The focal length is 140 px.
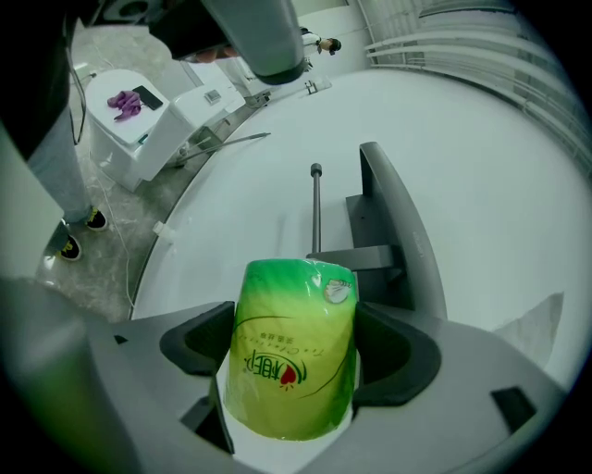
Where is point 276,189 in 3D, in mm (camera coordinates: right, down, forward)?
(-46, -115, 340)

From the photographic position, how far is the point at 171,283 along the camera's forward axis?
341 mm

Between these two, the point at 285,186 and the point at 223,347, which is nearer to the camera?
the point at 223,347

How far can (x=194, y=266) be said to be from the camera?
32.7cm

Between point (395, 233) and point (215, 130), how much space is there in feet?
5.983

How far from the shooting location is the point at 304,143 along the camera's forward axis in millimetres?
416

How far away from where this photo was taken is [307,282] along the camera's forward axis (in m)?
0.069

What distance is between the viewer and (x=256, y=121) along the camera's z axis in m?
1.129

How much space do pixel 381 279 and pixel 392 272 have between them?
35 mm

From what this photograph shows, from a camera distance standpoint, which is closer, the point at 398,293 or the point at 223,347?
the point at 223,347

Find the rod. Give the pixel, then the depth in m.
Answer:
(316, 215), 0.149 m

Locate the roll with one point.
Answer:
(291, 366)

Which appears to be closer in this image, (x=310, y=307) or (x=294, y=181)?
(x=310, y=307)

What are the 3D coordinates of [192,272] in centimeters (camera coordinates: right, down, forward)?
(-27.0, 10.0, 31.7)

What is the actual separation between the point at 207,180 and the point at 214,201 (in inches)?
13.16

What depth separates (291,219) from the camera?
26.5 cm

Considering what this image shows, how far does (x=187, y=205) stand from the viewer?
2.059 ft

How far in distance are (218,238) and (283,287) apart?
33.2 centimetres

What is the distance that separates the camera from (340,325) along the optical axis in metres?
0.064
